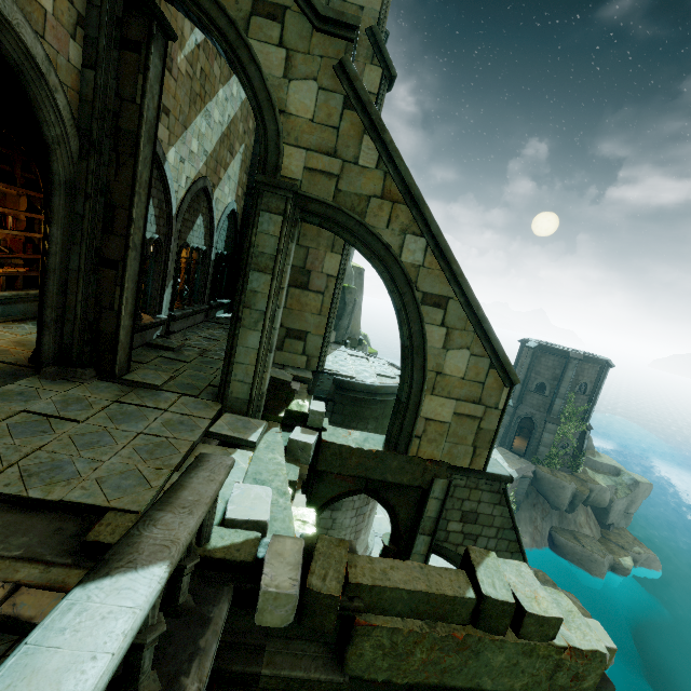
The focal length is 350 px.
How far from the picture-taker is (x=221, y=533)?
3.89 metres

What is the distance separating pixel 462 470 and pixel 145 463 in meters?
6.45

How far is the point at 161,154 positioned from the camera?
9.06 metres

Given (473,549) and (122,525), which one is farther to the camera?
(473,549)

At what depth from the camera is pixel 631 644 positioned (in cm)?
2392

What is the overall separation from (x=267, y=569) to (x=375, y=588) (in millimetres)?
1179

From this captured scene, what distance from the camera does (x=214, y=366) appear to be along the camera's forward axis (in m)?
9.80

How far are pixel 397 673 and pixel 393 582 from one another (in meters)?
1.03

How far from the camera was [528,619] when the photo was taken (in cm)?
384

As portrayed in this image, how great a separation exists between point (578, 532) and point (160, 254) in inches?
1338

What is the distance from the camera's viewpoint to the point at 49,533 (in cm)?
359

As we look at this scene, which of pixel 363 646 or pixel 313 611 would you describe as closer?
pixel 313 611

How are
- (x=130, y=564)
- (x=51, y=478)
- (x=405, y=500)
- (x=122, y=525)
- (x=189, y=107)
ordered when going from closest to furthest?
(x=130, y=564), (x=122, y=525), (x=51, y=478), (x=405, y=500), (x=189, y=107)

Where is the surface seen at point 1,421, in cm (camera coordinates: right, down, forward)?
(-505, 112, 507)

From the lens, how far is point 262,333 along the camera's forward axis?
6961mm

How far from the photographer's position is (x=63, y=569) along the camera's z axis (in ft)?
10.6

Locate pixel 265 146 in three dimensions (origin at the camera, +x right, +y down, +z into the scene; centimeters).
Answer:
(-150, -372, 645)

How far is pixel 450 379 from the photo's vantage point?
7.57 meters

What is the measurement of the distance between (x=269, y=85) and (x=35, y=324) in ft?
30.3

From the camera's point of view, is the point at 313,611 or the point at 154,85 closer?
the point at 313,611

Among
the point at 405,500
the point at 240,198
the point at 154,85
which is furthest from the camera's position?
the point at 240,198

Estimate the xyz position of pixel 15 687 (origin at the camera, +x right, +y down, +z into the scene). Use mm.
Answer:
(-1150, 1192, 1205)

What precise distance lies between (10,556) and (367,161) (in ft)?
24.2
